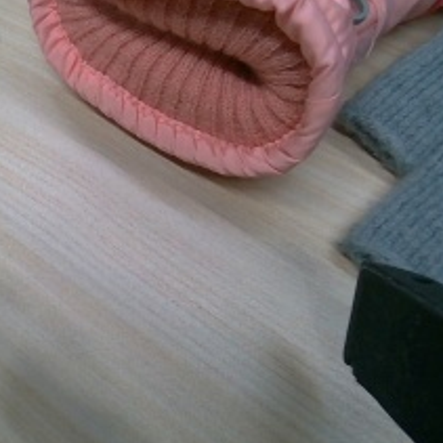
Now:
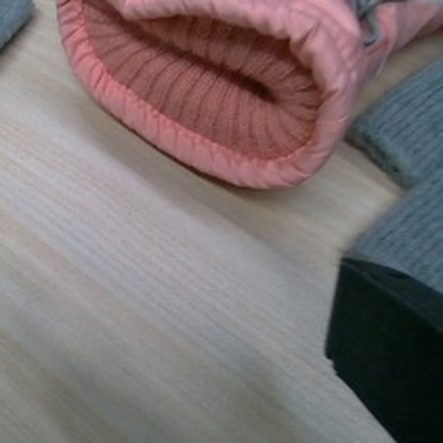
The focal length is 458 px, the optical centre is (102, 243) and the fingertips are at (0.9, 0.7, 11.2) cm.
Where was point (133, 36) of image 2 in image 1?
[108, 18]
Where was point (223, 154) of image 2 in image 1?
[207, 141]
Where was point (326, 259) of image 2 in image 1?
[318, 252]
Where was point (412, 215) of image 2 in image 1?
[408, 203]
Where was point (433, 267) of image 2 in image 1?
[432, 258]
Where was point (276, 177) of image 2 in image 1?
[263, 164]
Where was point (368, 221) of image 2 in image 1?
[361, 210]
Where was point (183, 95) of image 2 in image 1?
[163, 79]
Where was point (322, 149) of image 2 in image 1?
[312, 130]
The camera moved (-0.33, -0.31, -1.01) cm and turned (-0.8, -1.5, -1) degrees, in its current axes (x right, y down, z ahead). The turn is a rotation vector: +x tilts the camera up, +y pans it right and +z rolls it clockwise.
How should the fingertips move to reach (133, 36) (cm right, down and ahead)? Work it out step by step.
Same point in image 1: (108, 18)
Lens distortion: small
With the camera's turn undone = (108, 18) rotated by (0.8, 1.5, 1) degrees = (124, 10)
Shift in y = 10 - 36 = -26 px
Pixels from centre = 10 - 243 = -233 px
Depth = (focal length * move down - pixels from centre * move ahead) / shift = (458 * (-0.31) - (-233) * (-1.01)) / (-26) = (-141.98 - 235.33) / (-26) = -377.31 / (-26) = 14.5 cm
Right of the camera = (x - centre x) * depth / focal length = (133 - 102) * 14.5 / 458 = 1.0 cm
Down from the camera = (y - centre y) * depth / focal length = (36 - 243) * 14.5 / 458 = -6.6 cm
Offset = (right, down, depth) - fingertips = (1.0, -6.6, 14.5) - (0.9, 0.7, 11.2) = (0.1, -7.3, 3.3) cm
Between the fingers? no
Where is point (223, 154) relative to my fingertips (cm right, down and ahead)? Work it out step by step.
Same point in image 1: (207, 141)
Lens distortion: small
With the camera's turn undone = (207, 141) rotated by (0.8, 1.5, 1) degrees = (222, 136)
Shift in y = 136 - 154 = -18 px
Pixels from centre = 136 - 243 = -107 px
Depth = (focal length * move down - pixels from centre * move ahead) / shift = (458 * (-0.31) - (-107) * (-1.01)) / (-18) = (-141.98 - 108.07) / (-18) = -250.05 / (-18) = 13.9 cm
Right of the camera = (x - centre x) * depth / focal length = (223 - 102) * 13.9 / 458 = 3.7 cm
Down from the camera = (y - centre y) * depth / focal length = (154 - 243) * 13.9 / 458 = -2.7 cm
Offset = (right, down, depth) - fingertips = (3.7, -2.7, 13.9) - (0.9, 0.7, 11.2) = (2.8, -3.4, 2.7) cm
Between the fingers? no
